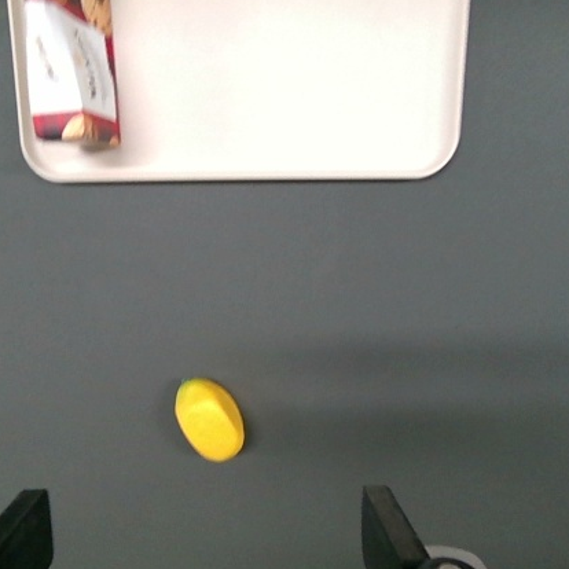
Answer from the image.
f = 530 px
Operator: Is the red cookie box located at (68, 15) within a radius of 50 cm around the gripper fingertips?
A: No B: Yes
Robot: B: Yes
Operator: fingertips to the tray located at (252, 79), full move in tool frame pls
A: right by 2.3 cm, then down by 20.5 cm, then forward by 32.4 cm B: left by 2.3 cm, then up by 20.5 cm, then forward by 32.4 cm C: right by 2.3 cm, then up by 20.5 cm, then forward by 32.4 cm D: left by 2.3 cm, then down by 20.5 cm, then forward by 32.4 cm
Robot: C: right by 2.3 cm, then up by 20.5 cm, then forward by 32.4 cm
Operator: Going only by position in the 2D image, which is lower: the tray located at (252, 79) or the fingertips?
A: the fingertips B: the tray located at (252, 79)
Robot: A: the fingertips
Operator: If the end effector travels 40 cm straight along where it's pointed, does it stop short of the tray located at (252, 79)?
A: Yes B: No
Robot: B: No
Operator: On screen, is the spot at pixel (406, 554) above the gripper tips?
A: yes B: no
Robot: B: no
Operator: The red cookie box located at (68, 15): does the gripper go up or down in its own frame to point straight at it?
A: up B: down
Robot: A: up
